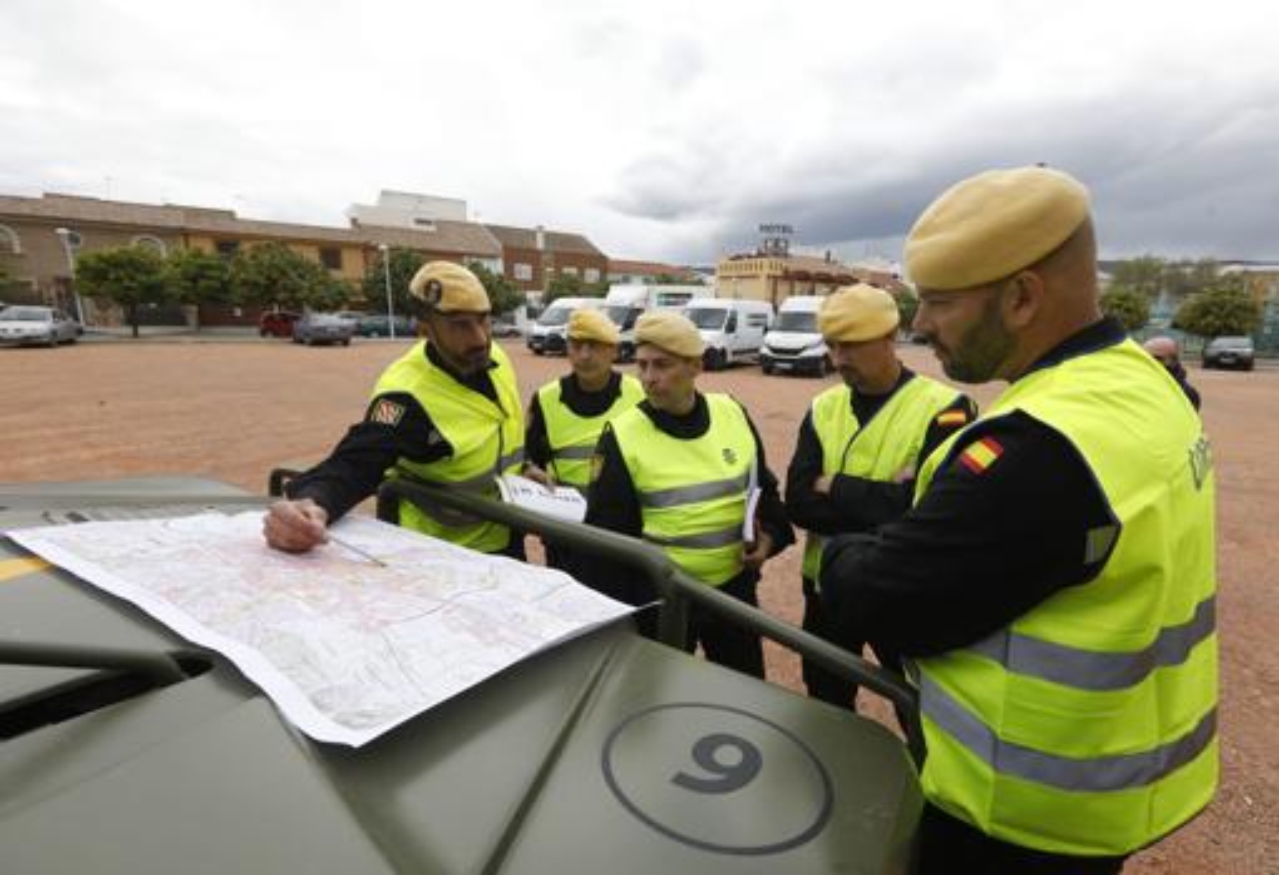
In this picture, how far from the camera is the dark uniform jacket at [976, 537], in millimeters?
1079
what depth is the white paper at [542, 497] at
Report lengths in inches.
85.1
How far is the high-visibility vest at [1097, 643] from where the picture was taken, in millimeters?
1075
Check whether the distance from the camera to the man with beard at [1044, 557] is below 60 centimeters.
No
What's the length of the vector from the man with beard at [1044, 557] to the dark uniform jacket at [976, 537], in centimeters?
8.6
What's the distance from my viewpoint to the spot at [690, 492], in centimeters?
215.8
